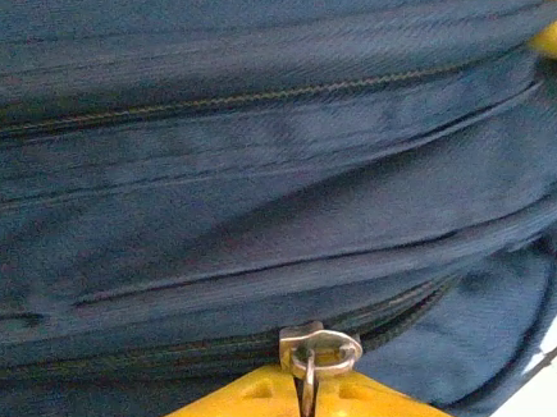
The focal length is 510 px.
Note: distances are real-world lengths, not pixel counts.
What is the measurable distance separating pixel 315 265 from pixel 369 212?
15mm

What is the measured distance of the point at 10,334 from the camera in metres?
0.092

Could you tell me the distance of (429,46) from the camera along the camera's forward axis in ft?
0.308

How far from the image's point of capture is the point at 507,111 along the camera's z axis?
110mm

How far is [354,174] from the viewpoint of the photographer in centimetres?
10.0

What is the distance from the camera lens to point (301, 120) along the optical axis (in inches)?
3.79

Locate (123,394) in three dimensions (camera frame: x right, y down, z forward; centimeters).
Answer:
(-3.2, 3.8, 10.3)

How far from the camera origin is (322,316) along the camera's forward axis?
3.81 inches

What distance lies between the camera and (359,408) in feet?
0.243

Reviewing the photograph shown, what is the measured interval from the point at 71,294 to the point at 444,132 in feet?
0.263

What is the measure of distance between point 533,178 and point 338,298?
50 mm

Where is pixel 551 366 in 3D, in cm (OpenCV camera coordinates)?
(12.8, 7.4, 23.3)

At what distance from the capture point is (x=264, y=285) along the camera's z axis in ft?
0.302

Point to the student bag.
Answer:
(217,157)

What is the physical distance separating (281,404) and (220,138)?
0.048 m
